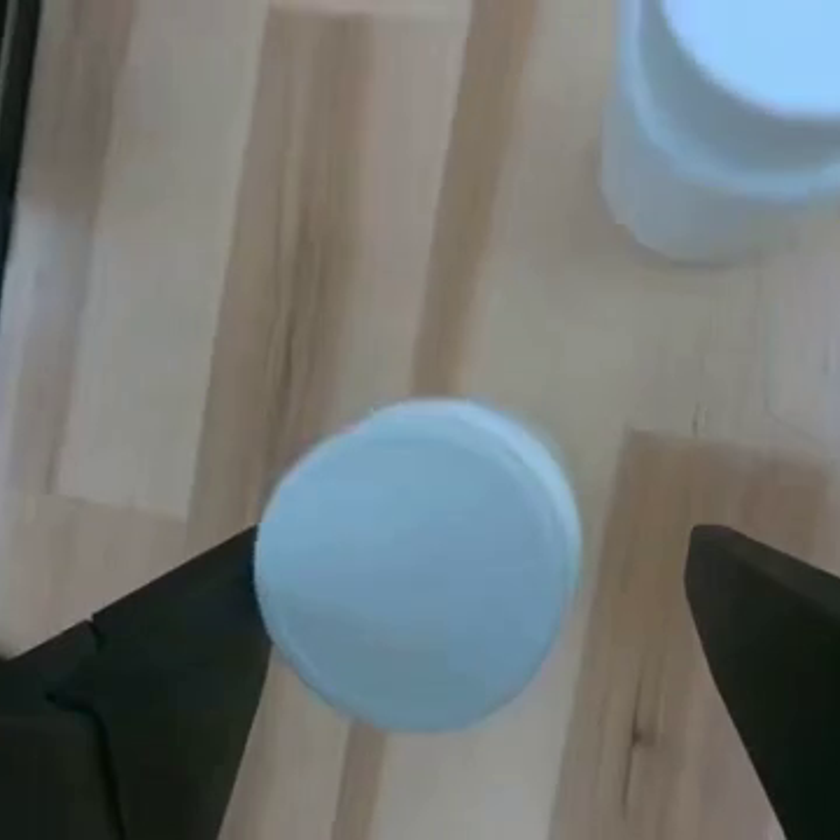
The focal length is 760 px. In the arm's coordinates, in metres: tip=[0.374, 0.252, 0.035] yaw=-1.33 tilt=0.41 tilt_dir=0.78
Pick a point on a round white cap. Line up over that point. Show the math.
Round white cap: at (418, 544)
Spot straight below the gripper: (489, 555)
Offset right in the image ≈ -0.004 m
Offset up in the image ≈ 0.005 m
Image right, in the arm's axes = (cos(yaw), sin(yaw)) = (cos(-1.33), sin(-1.33)) = (0.238, -0.971)
Image up, in the arm's axes = (-sin(yaw), cos(yaw)) = (0.971, 0.238)
Move = offset right × image right + offset up × image up = -0.004 × (0.238, -0.971) + 0.005 × (0.971, 0.238) = (0.004, 0.005) m
Goal = tip + move = (0.374, 0.252) + (0.004, 0.005) = (0.378, 0.257) m
Length of the move = √(0.004² + 0.005²) = 0.006 m
Lined up to begin with (within 0.02 m)? 0.006 < 0.02, so yes
